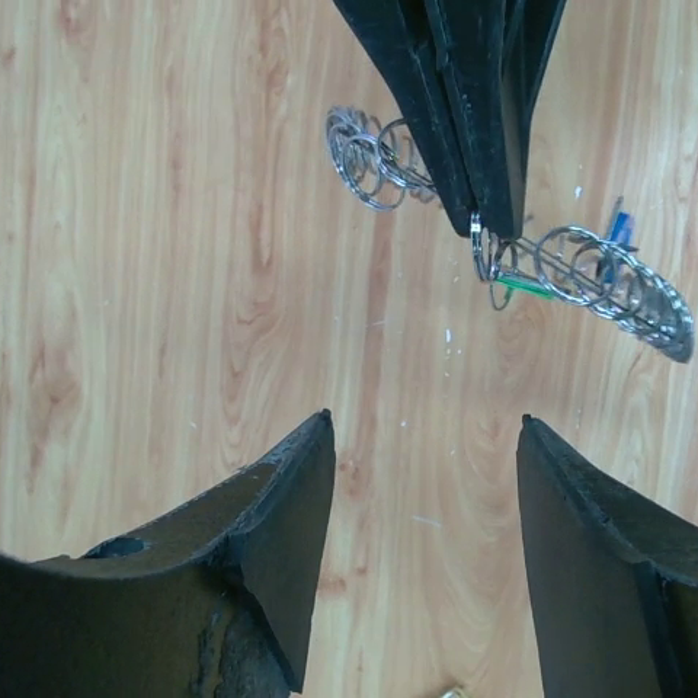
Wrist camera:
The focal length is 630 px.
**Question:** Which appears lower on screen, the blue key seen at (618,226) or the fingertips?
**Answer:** the fingertips

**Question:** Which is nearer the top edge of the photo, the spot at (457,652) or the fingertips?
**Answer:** the fingertips

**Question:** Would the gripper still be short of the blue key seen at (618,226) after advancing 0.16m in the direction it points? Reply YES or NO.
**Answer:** YES

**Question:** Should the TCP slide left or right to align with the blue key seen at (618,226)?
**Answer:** right

